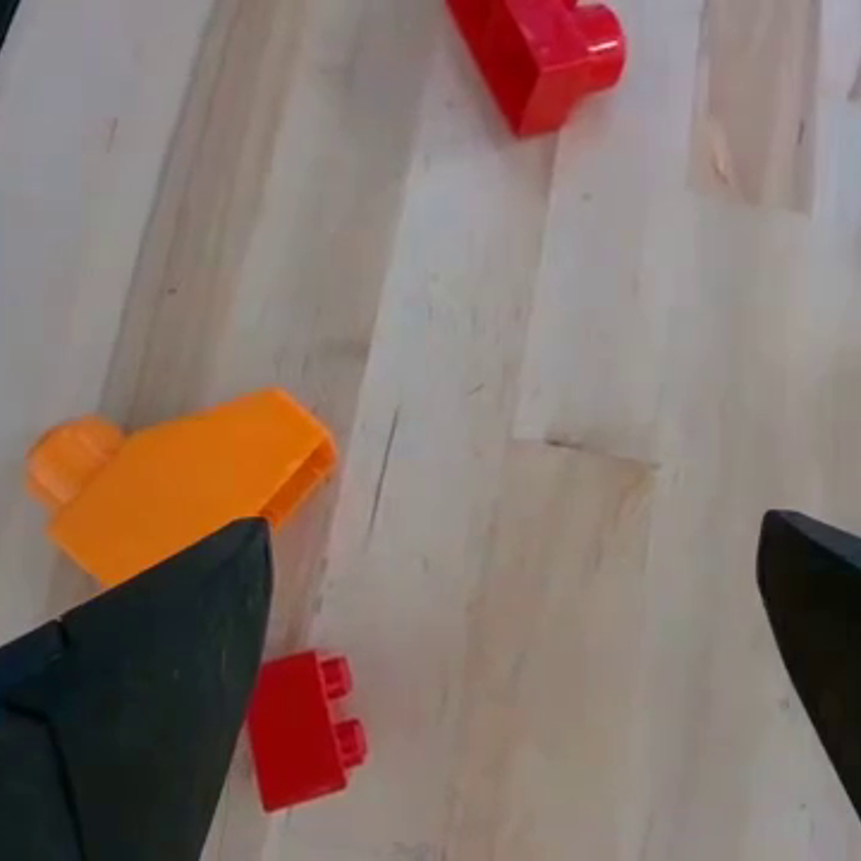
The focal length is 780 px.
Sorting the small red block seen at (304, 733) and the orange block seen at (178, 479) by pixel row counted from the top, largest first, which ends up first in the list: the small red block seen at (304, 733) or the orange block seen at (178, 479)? the small red block
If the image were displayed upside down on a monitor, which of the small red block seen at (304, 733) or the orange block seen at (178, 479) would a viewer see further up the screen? the small red block
